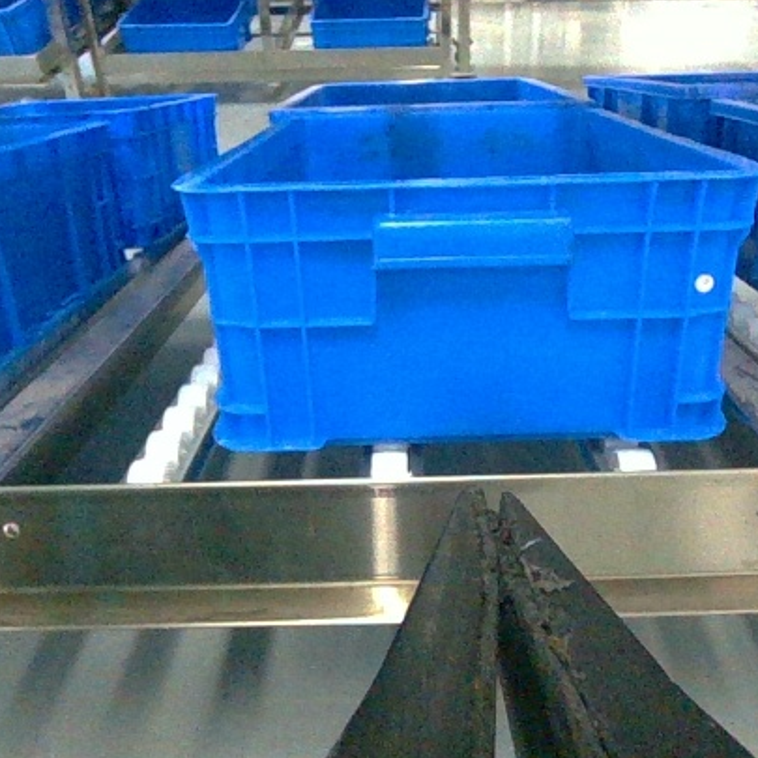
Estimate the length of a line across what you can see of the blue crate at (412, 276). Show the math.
Physical size ≈ 28.9 cm
Edges: (209, 282), (733, 268)
Apparent size = √((733 − 209)² + (282 − 268)²) = 524 px
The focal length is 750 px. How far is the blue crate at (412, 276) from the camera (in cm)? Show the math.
Distance = focal length × physical size ÷ apparent size = 750 × 28.9 ÷ 524 = 41.4 cm
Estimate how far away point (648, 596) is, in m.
0.425
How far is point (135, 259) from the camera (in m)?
0.874
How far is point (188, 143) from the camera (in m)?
1.040
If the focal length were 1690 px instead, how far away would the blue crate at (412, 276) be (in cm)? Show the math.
Distance = focal length × physical size ÷ apparent size = 1690 × 28.9 ÷ 524 = 93.2 cm
